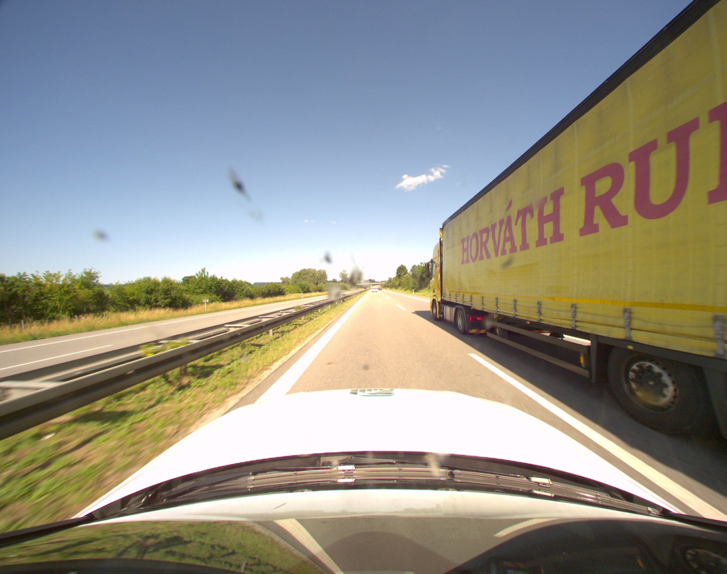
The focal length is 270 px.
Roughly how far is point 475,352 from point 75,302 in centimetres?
3173

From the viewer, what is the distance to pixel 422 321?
11845 millimetres

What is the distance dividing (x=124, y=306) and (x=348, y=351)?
35.2m

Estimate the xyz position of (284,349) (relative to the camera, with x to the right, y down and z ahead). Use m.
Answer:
(-2.08, 1.56, 6.70)

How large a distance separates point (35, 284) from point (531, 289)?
34289mm

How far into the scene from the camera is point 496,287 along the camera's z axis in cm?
620

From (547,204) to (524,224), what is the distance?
708 mm

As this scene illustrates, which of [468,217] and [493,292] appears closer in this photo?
[493,292]

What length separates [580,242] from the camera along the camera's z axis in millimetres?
3703

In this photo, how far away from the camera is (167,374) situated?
384cm

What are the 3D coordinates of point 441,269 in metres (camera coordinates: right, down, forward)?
(3.01, -0.64, 11.17)

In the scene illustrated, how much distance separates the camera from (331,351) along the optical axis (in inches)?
255

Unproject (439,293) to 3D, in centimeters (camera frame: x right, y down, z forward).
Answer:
(297, 32, 1136)

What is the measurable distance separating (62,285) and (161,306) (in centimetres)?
893

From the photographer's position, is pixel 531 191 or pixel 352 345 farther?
pixel 352 345

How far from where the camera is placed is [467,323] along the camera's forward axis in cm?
798

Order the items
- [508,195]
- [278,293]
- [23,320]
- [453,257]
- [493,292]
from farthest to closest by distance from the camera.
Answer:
[278,293]
[23,320]
[453,257]
[493,292]
[508,195]

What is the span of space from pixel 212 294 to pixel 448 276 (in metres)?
41.5

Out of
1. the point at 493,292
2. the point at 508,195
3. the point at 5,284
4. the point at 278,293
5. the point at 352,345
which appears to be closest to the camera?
the point at 508,195

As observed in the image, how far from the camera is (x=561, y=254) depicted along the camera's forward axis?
408 centimetres

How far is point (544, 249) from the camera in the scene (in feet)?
14.7

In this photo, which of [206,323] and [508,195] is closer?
[508,195]

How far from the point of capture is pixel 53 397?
2438mm
